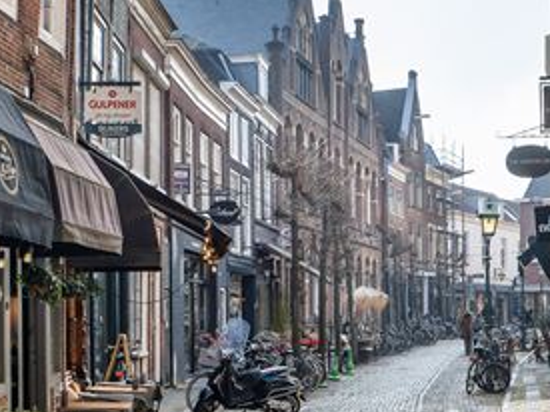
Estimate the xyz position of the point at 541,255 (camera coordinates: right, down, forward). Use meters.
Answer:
(6.98, 1.29, 31.94)

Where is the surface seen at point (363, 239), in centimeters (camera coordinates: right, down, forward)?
(393, 148, 5447)

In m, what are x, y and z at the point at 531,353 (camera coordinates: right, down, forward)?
(9.23, 5.30, 43.84)

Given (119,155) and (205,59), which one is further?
(205,59)

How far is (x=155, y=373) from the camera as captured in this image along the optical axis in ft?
80.2

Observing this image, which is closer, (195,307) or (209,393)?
(209,393)

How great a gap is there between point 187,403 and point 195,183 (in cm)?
802

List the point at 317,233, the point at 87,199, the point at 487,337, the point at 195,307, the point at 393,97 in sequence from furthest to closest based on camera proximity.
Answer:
the point at 393,97
the point at 317,233
the point at 195,307
the point at 487,337
the point at 87,199

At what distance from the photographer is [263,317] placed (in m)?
38.9

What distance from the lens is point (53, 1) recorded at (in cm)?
1283

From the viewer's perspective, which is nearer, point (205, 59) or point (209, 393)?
point (209, 393)

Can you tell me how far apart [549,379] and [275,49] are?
1792cm

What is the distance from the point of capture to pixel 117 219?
462 inches

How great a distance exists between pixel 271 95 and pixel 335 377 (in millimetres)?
14352

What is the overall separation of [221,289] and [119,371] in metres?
13.5

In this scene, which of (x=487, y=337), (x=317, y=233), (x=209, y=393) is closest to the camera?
(x=209, y=393)

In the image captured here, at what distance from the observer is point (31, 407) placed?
12768 millimetres

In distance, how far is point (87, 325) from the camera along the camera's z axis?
1843cm

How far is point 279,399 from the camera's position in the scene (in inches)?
727

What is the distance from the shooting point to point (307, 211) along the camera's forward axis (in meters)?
38.2

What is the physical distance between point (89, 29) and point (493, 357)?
36.7 feet

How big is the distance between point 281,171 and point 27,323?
19.6 meters

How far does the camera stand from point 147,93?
960 inches
